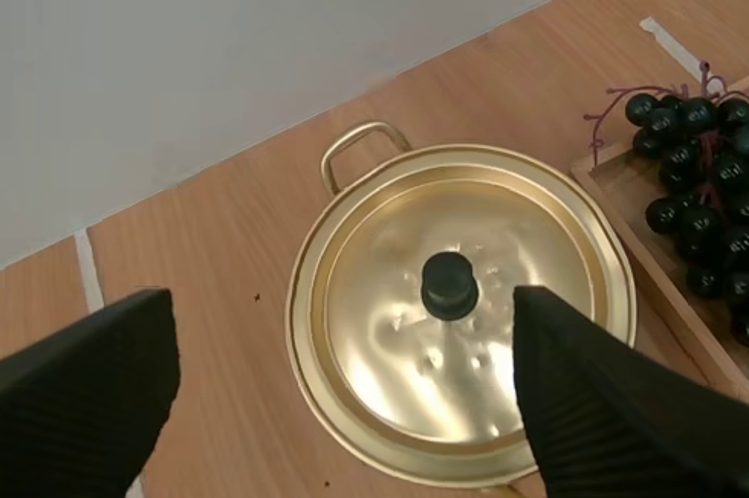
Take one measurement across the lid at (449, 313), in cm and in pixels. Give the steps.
Real size ≈ 16.8 cm
Edge pixels: (347, 445), (559, 173)
Size in the image = sqrt((559 - 347)^2 + (445 - 173)^2) = 345 px
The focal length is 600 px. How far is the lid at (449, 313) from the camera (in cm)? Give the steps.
Depth = focal length * real size / size in the image = 600 * 16.8 / 345 = 29.2 cm
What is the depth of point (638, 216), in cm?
36.1
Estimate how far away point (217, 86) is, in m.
0.393
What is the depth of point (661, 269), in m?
0.326
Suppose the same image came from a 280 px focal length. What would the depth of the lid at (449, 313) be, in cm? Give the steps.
Depth = focal length * real size / size in the image = 280 * 16.8 / 345 = 13.6 cm
